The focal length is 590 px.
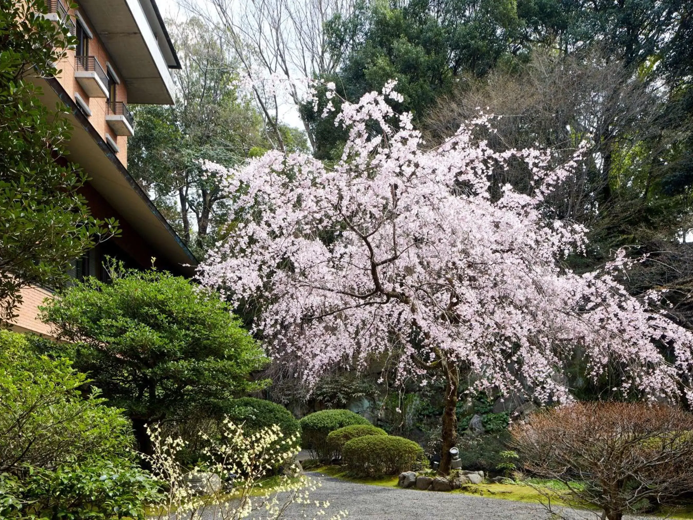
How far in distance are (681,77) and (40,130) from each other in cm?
1862

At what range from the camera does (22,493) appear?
16.0ft

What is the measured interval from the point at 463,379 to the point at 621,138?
26.7 feet

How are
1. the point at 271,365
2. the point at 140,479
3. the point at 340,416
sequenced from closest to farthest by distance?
the point at 140,479 < the point at 340,416 < the point at 271,365

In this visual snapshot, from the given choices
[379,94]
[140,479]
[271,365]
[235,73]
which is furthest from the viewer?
[235,73]

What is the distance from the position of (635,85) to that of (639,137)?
151cm

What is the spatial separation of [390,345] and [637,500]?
392 centimetres

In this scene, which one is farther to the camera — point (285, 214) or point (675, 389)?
point (675, 389)

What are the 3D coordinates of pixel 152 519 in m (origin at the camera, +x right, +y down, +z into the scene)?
(-2.14, 2.87, 6.56)

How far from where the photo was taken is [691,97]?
1627 cm

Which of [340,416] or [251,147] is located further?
[251,147]

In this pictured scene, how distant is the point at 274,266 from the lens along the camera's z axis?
29.8ft

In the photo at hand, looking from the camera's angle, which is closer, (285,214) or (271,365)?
(285,214)

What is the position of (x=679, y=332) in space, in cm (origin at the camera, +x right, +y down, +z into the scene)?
(566, 122, 1001)

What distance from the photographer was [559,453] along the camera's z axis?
634cm

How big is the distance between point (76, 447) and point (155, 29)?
13.1 m

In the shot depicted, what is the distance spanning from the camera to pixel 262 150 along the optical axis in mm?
18535

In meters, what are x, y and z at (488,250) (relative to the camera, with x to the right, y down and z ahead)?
(1.97, -0.13, 8.21)

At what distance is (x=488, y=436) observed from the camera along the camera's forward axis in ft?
45.4

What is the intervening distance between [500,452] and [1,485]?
34.4 feet

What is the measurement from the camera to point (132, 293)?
842cm

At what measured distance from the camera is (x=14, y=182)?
420cm

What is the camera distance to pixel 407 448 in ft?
35.3
